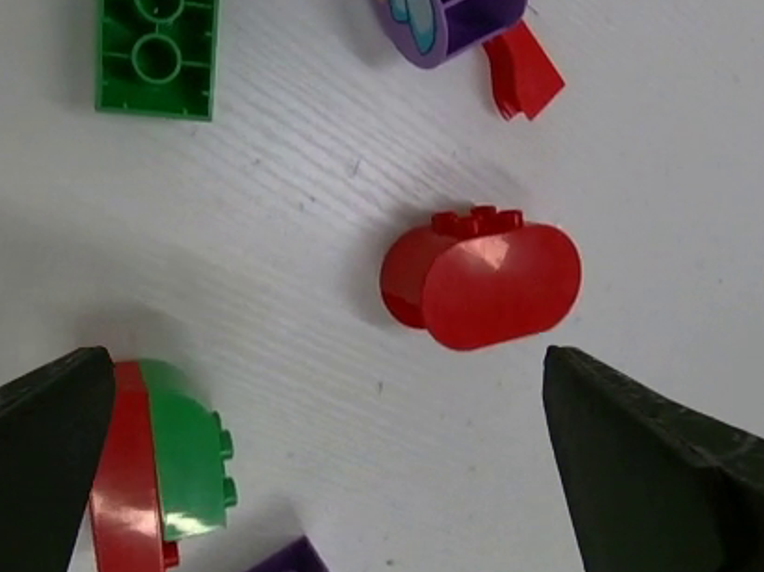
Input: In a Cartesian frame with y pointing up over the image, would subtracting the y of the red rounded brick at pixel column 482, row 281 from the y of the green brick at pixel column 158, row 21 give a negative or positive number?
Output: positive
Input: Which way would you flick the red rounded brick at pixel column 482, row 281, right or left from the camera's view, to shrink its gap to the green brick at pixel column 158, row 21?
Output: left
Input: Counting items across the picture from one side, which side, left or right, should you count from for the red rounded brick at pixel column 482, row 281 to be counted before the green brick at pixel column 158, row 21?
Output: right
